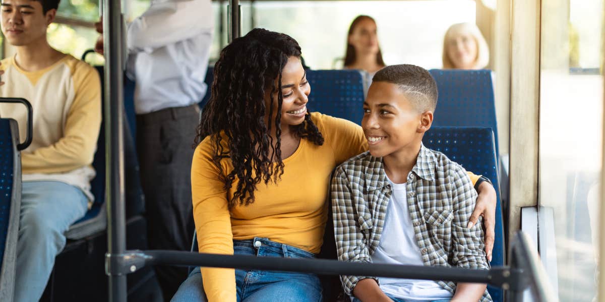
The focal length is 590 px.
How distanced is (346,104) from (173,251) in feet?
3.99

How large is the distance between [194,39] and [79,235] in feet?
3.71

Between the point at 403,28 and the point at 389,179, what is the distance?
5257 millimetres

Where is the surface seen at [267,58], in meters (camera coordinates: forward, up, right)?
(1.62, 0.25, -0.09)

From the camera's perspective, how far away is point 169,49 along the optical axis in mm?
2949

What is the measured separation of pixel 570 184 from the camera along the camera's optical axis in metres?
1.78

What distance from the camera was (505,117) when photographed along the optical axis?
3693 mm

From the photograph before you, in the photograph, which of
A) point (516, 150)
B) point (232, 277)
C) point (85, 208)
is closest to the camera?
point (232, 277)

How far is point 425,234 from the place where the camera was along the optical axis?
1555mm

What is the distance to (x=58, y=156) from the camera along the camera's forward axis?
8.18 feet

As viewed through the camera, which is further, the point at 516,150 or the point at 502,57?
the point at 502,57

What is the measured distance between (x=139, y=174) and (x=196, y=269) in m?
1.54

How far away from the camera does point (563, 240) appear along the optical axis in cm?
187

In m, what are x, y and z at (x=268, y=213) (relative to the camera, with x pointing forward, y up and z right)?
(1.65, -0.17, -0.09)

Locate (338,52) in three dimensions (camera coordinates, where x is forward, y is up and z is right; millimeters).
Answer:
(7273, 1202, 435)

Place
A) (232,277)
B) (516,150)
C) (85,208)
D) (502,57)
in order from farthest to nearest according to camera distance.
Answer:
1. (502,57)
2. (85,208)
3. (516,150)
4. (232,277)

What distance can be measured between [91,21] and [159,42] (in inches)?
55.9

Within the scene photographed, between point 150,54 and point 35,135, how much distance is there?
28.0 inches

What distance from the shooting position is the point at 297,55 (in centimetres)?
166

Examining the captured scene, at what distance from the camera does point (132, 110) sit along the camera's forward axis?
338 cm

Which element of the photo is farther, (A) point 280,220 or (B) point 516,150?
(B) point 516,150

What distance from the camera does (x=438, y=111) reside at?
2334 millimetres

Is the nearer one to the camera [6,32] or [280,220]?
[280,220]
